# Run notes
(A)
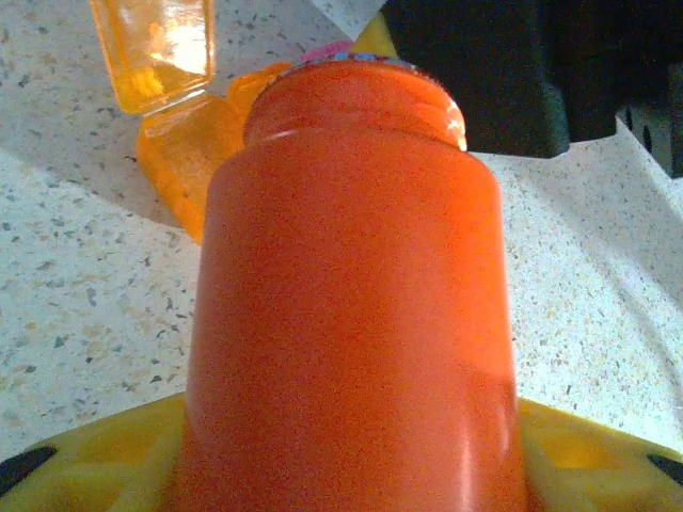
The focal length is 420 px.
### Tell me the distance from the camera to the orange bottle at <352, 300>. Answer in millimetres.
Looking through the camera, the orange bottle at <352, 300> is about 50 mm away.

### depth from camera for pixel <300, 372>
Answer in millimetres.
The scene depth at pixel <300, 372> is 48 mm.

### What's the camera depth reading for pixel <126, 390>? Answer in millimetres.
From the viewpoint of this photo, pixel <126, 390> is 115 mm away.

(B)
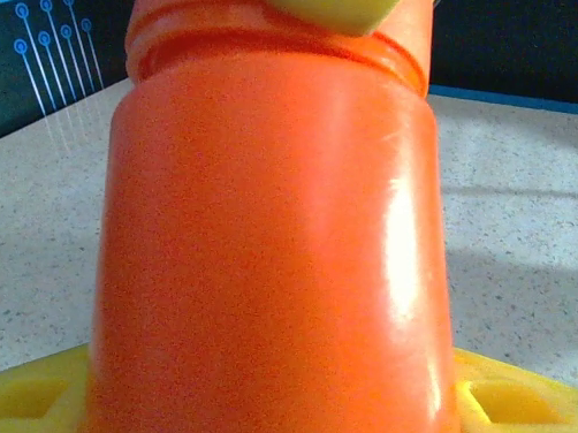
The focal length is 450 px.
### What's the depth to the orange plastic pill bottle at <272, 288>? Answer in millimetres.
The scene depth at the orange plastic pill bottle at <272, 288> is 50 mm.

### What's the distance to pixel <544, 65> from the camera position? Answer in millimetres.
The scene depth at pixel <544, 65> is 573 mm.

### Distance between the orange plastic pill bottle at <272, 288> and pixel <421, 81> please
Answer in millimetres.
Between the orange plastic pill bottle at <272, 288> and pixel <421, 81>, the distance is 41 mm.

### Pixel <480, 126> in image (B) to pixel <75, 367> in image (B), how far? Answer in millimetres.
Going straight from pixel <480, 126> in image (B) to pixel <75, 367> in image (B) covers 529 mm.

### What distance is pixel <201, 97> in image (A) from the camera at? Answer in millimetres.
Pixel <201, 97> in image (A) has a depth from the camera of 120 mm.

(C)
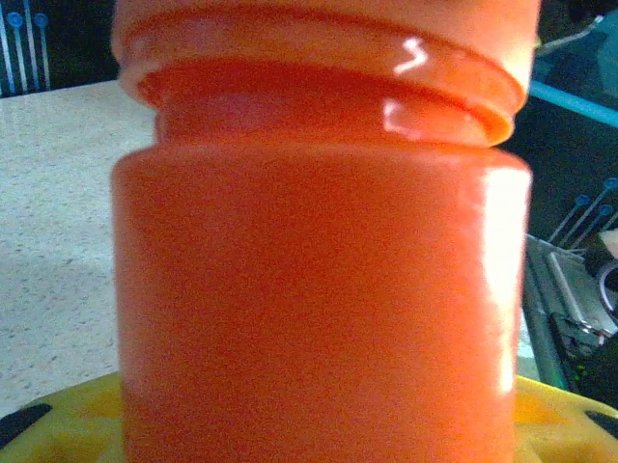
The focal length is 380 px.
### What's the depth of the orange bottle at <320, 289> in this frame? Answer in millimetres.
Looking through the camera, the orange bottle at <320, 289> is about 43 mm away.

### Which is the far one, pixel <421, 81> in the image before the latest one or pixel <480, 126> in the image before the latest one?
Of the two, pixel <421, 81> in the image before the latest one and pixel <480, 126> in the image before the latest one, the farther is pixel <480, 126> in the image before the latest one.

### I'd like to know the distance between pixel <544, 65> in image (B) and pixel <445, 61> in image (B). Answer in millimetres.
A straight line from pixel <544, 65> in image (B) to pixel <445, 61> in image (B) would be 119 mm long.

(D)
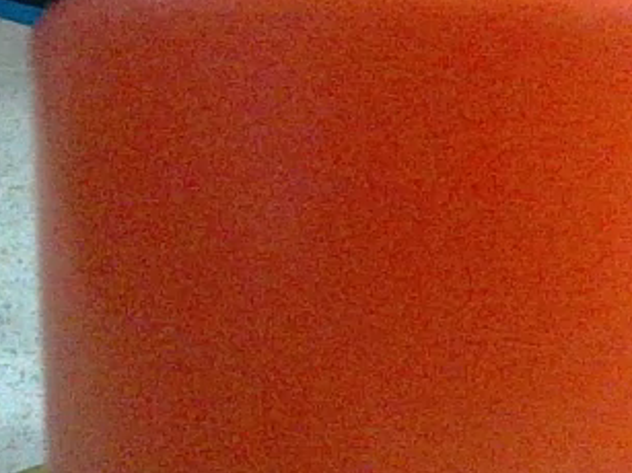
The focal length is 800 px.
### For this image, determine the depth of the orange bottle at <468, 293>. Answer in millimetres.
From where the picture was taken, the orange bottle at <468, 293> is about 43 mm away.

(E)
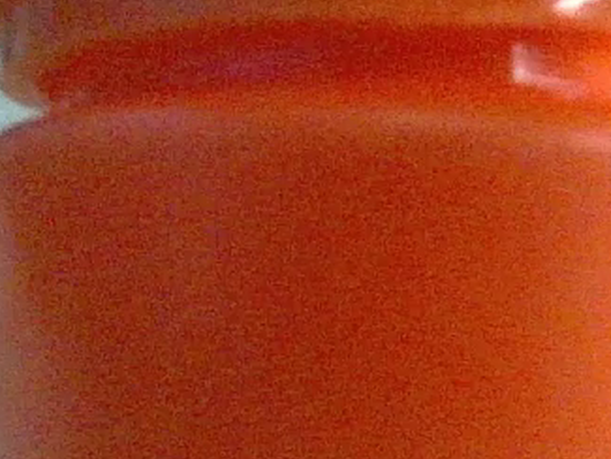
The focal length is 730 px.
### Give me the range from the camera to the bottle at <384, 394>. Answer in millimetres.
Measured from the camera, the bottle at <384, 394> is 42 mm away.

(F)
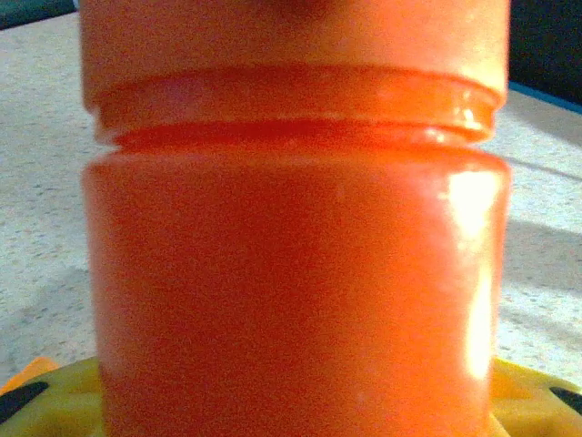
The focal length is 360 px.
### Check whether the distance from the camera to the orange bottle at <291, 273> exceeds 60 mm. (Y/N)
N.

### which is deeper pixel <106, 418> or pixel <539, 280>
Depth comparison of pixel <106, 418> and pixel <539, 280>: the farther is pixel <539, 280>.

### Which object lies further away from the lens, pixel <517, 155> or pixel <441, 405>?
Between pixel <517, 155> and pixel <441, 405>, the object deeper in the scene is pixel <517, 155>.

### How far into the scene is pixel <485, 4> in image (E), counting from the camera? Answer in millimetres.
The scene depth at pixel <485, 4> in image (E) is 45 mm.

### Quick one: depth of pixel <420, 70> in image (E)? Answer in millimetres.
From the lens, pixel <420, 70> in image (E) is about 46 mm away.

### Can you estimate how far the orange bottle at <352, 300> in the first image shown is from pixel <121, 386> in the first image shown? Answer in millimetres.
The estimated distance from the orange bottle at <352, 300> in the first image shown to pixel <121, 386> in the first image shown is 95 mm.

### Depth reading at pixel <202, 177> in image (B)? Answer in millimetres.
The picture puts pixel <202, 177> in image (B) at a depth of 52 mm.

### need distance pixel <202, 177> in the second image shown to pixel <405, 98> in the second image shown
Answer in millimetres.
Pixel <202, 177> in the second image shown and pixel <405, 98> in the second image shown sit about 30 mm from each other.

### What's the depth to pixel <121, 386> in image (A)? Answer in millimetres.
Seen from the camera, pixel <121, 386> in image (A) lies at a depth of 114 mm.

